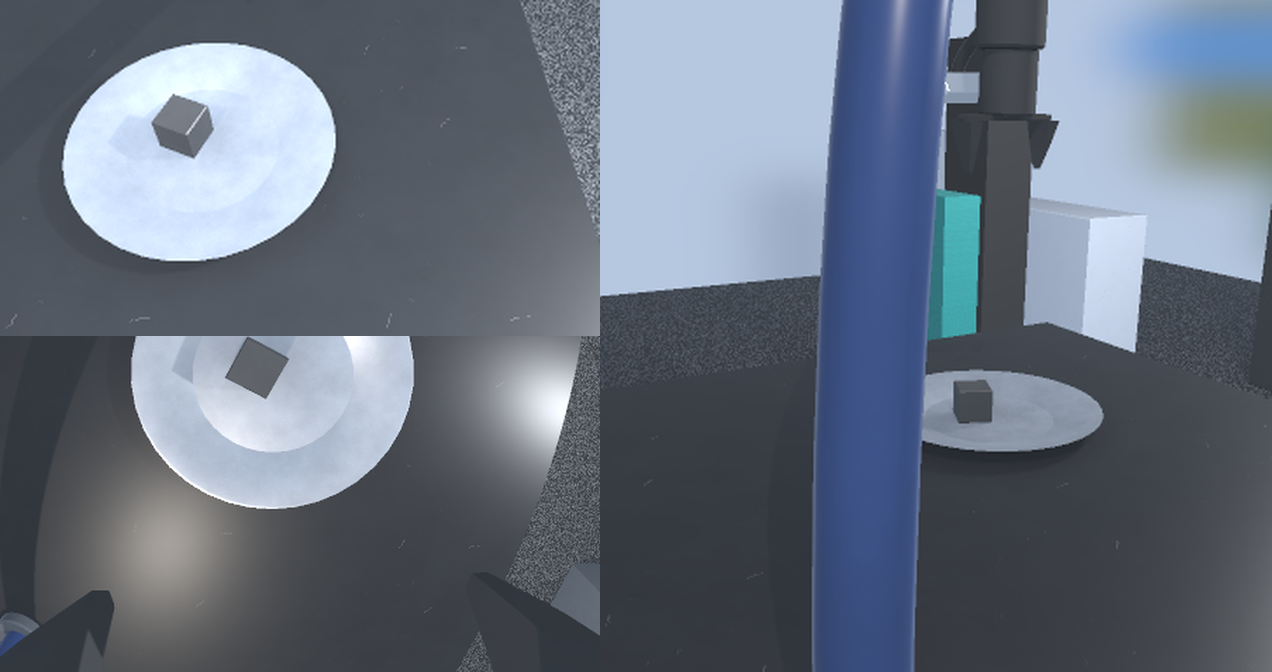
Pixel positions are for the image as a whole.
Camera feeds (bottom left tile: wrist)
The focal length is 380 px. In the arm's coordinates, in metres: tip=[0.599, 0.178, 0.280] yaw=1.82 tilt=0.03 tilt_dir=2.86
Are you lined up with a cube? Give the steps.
Cube: pixel (257, 367)
Going straight down, the gripper lands at: (266, 393)
Offset right in the picture ≈ -0.007 m
Offset up in the picture ≈ 0.029 m
Picture right, in the arm's axes = (cos(yaw), sin(yaw)) = (cos(1.82), sin(1.82)) = (-0.247, 0.969)
Picture up, in the arm's axes = (-sin(yaw), cos(yaw)) = (-0.969, -0.247)
Move = offset right · picture right + offset up · picture up = -0.007 · (-0.247, 0.969) + 0.029 · (-0.969, -0.247) = (-0.026, -0.014) m
Goal = tip + move = (0.599, 0.178) + (-0.026, -0.014) = (0.573, 0.164) m
Length of the move = √((-0.026)² + (-0.014)²) = 0.030 m
Lined up (within 0.02 m)? 0.030 ≥ 0.02, so no
